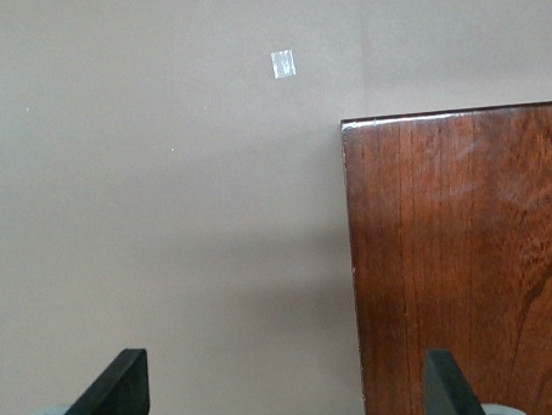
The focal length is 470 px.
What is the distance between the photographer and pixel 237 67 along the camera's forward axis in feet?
1.793

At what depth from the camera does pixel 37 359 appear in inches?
25.03

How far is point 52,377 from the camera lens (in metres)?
0.637

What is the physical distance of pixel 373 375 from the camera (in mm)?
367

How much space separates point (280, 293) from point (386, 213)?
269mm

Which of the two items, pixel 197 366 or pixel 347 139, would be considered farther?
pixel 197 366

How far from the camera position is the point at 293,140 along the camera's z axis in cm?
55.2

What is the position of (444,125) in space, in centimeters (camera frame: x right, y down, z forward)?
(12.3, -5.9, 33.2)

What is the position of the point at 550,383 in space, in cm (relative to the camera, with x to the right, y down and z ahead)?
(21.2, 13.7, 35.3)

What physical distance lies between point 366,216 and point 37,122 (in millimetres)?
441

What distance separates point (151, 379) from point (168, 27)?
1.422 ft

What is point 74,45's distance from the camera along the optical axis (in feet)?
1.856

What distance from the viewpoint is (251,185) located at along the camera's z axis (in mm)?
567

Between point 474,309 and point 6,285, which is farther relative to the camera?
point 6,285

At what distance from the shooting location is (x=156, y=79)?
1.839ft

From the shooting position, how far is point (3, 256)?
61.9 centimetres

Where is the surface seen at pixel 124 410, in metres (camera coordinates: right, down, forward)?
(-0.043, 0.058, 0.141)

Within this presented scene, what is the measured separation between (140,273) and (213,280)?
9.1 centimetres

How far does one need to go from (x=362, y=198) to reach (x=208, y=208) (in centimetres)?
27.3

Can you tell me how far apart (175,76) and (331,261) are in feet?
0.939

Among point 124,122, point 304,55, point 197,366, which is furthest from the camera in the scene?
point 197,366

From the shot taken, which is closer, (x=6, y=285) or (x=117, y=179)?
(x=117, y=179)

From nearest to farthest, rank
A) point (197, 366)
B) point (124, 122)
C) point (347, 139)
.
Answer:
1. point (347, 139)
2. point (124, 122)
3. point (197, 366)
